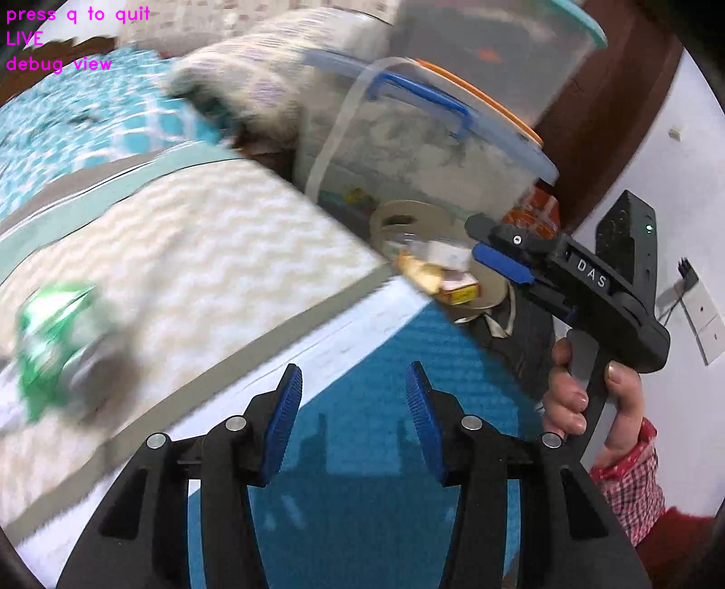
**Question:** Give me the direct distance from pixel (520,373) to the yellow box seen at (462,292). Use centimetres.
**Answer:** approx. 39.2 cm

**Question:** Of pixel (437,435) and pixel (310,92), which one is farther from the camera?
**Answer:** pixel (310,92)

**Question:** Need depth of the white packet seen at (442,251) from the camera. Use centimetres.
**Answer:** approx. 36.4 cm

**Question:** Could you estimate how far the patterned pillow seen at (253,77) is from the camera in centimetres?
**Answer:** approx. 35.0 cm

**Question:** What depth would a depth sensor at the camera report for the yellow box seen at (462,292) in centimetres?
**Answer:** approx. 35.8 cm

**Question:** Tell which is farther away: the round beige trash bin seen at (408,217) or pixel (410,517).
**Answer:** the round beige trash bin seen at (408,217)

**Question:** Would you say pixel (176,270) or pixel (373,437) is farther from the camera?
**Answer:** pixel (176,270)

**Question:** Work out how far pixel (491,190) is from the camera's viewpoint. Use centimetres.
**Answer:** approx. 37.8 cm

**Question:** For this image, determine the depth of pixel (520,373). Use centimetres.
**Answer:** approx. 58.3 cm

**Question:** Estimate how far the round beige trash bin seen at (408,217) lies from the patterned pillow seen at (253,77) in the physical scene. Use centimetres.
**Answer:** approx. 38.7 cm

